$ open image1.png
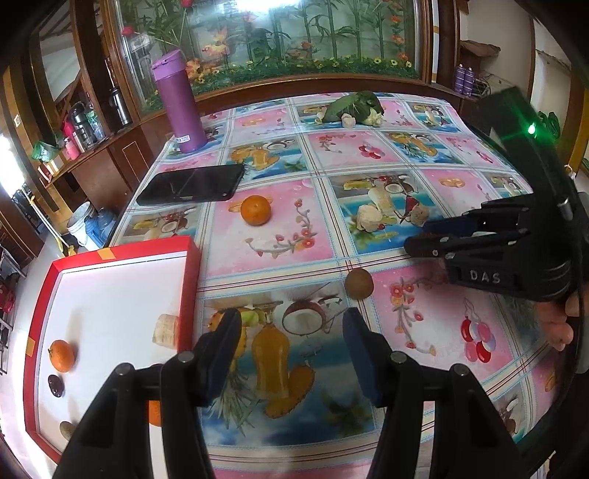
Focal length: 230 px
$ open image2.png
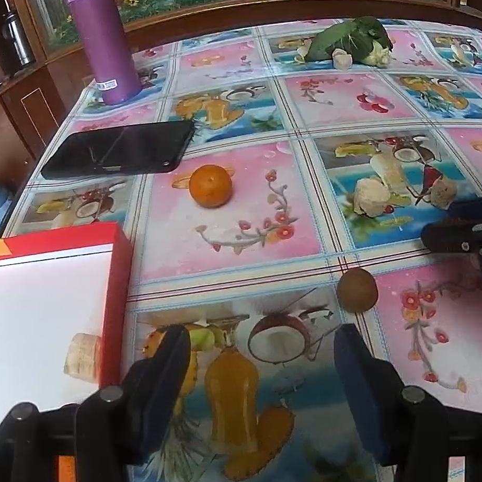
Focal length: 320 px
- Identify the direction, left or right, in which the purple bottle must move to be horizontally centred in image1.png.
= right
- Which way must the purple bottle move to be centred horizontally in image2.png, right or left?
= right
